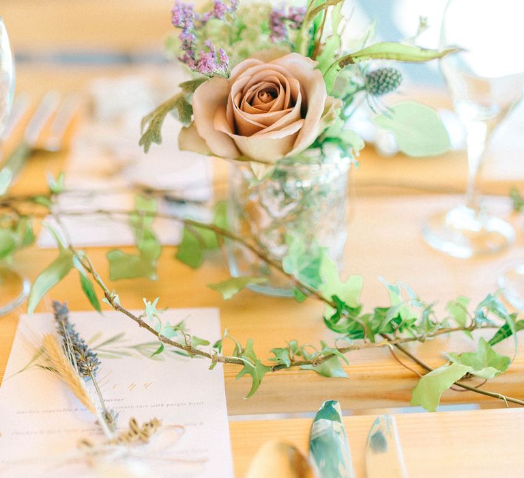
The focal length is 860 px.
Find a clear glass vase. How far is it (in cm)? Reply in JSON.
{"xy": [288, 213], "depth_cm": 53.6}
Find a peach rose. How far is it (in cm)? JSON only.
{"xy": [261, 108], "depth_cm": 47.1}
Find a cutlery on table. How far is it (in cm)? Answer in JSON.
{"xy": [384, 450], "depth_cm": 45.1}
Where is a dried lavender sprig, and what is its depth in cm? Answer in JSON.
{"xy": [81, 356], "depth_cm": 48.5}
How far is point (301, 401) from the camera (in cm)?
49.7
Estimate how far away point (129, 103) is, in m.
0.786
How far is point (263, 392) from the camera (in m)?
0.494
